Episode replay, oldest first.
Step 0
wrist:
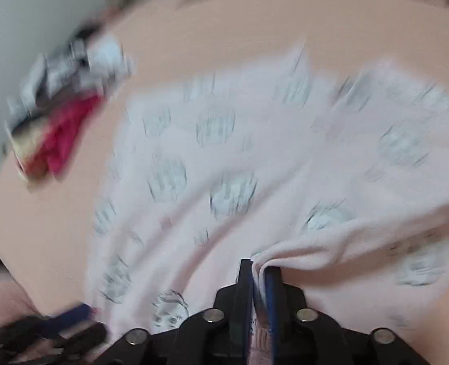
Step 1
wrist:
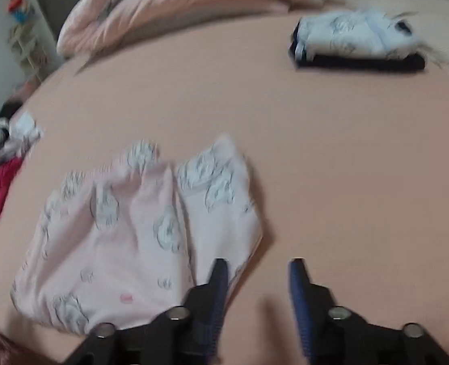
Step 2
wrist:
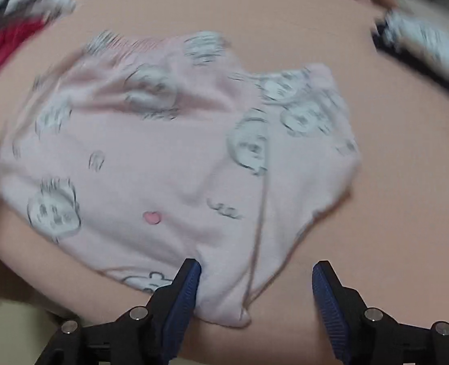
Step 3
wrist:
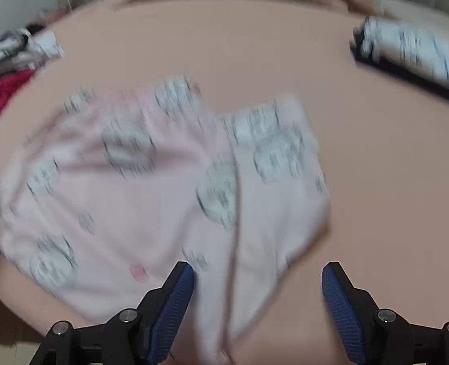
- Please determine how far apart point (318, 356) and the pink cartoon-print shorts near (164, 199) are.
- about 13.3 cm
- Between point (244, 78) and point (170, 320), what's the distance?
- about 26.4 cm
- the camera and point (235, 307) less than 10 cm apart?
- no
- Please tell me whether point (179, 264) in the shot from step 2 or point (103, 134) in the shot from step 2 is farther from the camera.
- point (103, 134) in the shot from step 2
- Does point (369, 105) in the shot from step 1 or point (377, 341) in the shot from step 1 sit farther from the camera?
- point (369, 105) in the shot from step 1
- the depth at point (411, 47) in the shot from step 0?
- about 22.8 cm
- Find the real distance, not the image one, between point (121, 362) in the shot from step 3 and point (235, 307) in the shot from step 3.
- about 8.2 cm
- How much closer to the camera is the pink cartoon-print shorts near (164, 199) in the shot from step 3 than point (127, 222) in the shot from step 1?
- 7.0 cm
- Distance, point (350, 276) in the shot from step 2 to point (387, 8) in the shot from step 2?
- about 77.1 cm
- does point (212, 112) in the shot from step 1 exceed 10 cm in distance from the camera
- yes
